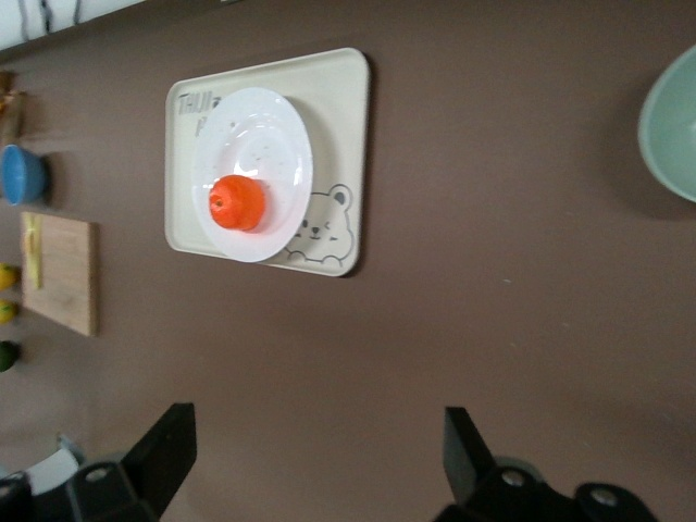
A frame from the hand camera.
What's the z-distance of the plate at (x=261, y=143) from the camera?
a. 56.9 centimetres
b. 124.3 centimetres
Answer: a
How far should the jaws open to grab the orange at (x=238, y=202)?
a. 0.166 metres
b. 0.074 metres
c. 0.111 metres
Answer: b
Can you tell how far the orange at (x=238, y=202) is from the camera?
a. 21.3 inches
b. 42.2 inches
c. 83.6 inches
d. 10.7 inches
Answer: a
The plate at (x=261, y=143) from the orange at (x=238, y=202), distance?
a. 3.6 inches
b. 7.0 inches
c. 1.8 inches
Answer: a
